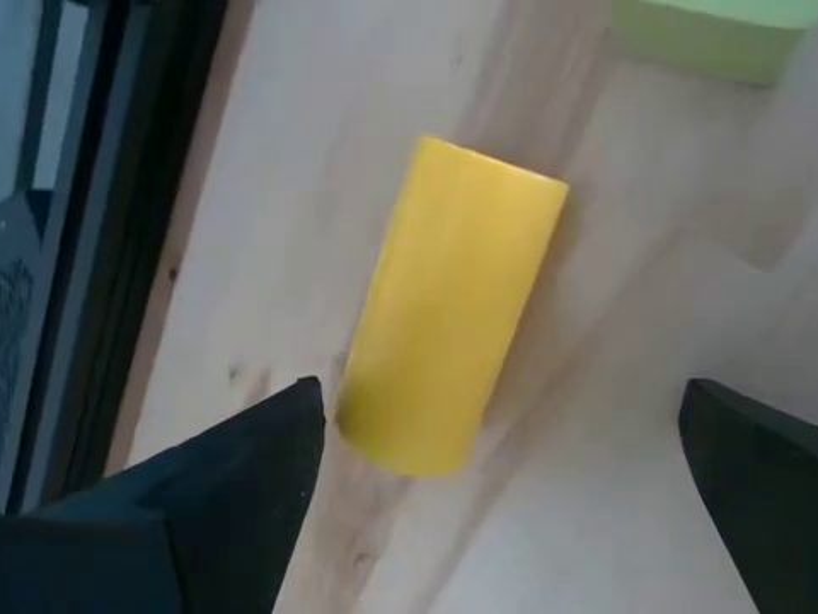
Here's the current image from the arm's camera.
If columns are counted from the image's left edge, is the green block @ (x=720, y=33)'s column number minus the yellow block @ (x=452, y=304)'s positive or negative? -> positive
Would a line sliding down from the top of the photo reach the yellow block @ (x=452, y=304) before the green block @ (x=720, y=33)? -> no
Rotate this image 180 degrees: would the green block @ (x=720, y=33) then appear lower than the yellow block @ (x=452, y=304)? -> yes
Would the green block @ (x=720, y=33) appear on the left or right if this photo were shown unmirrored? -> right
